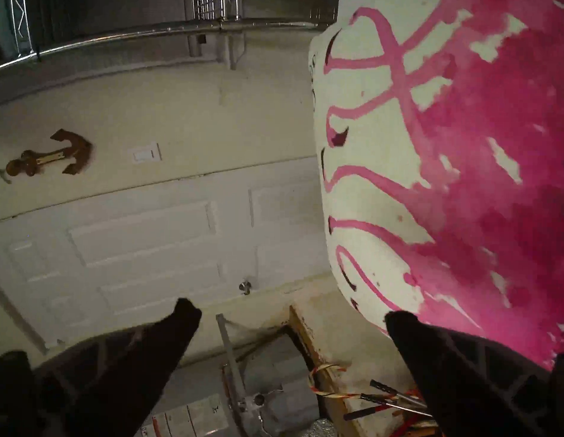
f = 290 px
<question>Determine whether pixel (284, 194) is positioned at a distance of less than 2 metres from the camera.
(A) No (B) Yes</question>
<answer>(B)</answer>
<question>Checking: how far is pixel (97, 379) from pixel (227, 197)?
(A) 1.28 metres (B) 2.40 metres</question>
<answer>(A)</answer>
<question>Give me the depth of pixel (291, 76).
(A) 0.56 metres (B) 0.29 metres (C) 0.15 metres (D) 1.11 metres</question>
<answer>(D)</answer>
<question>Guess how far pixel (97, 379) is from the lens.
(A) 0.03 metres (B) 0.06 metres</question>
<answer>(B)</answer>
